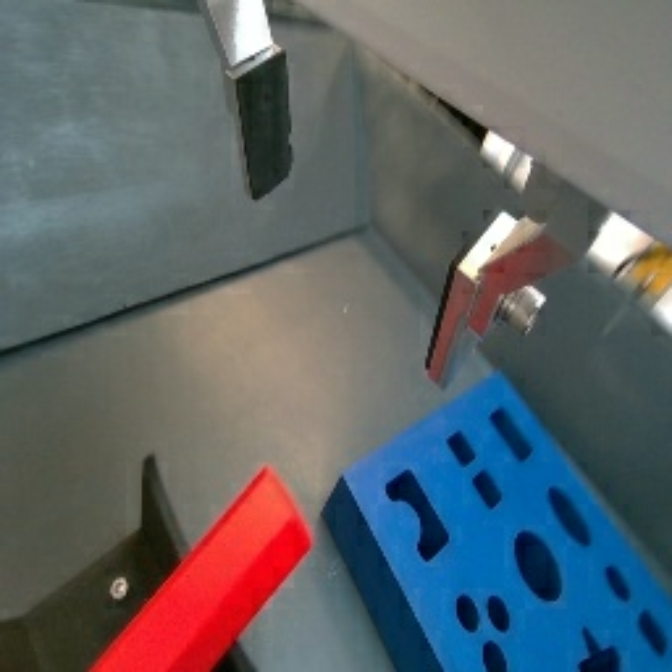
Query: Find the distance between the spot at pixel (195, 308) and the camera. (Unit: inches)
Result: ~16.2in
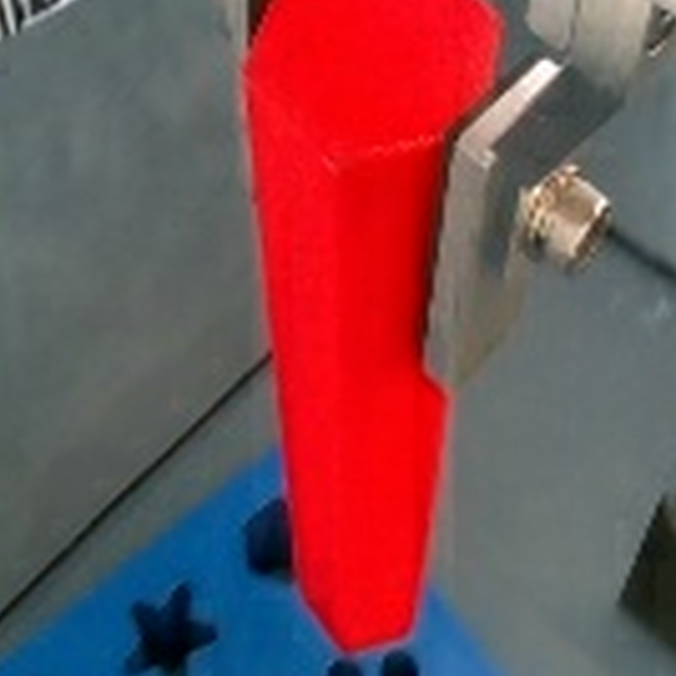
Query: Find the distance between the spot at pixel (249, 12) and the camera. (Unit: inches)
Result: ~5.1in
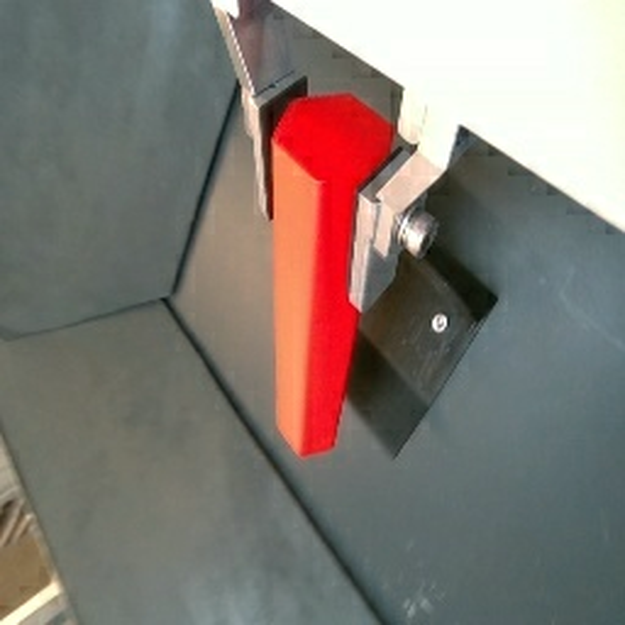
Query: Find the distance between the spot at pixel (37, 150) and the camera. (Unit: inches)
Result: ~14.7in
